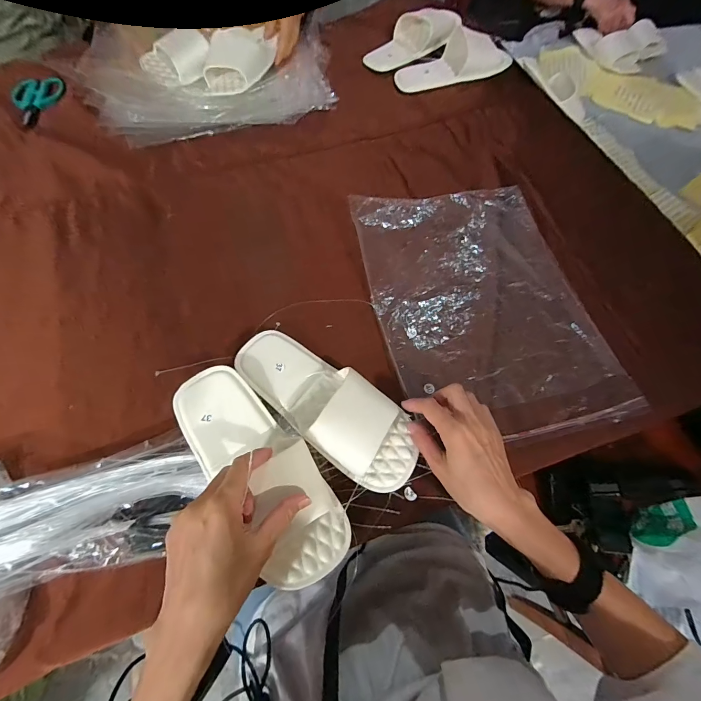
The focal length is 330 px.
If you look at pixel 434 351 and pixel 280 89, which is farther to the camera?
pixel 280 89

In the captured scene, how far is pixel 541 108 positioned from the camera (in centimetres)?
68.0

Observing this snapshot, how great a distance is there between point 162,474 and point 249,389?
0.122 meters

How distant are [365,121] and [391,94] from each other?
0.321 feet

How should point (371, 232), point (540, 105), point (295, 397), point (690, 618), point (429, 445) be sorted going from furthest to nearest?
point (540, 105)
point (690, 618)
point (371, 232)
point (295, 397)
point (429, 445)

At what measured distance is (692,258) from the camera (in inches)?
21.96

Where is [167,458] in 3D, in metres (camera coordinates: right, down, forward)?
(-0.194, 0.115, 0.349)

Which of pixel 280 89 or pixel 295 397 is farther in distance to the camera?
pixel 280 89

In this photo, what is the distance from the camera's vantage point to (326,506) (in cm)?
31.2

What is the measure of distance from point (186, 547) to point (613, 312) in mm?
831

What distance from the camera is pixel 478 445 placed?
30.7cm

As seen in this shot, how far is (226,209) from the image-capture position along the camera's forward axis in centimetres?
50.2

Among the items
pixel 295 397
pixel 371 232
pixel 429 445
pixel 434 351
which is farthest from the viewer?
pixel 371 232

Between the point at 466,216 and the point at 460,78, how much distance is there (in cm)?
34.5

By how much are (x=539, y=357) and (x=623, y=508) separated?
0.502m

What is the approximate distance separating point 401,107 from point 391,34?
274mm

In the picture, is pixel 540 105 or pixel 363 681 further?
pixel 540 105

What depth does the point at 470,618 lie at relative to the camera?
15.95 inches

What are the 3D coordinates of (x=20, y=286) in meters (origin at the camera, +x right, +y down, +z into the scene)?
(-0.440, -0.085, 0.439)

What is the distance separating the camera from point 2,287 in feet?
1.434

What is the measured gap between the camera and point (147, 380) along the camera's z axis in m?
0.403

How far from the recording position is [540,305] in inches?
18.32

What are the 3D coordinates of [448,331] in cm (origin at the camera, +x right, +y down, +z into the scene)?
(13.0, -2.5, 43.4)
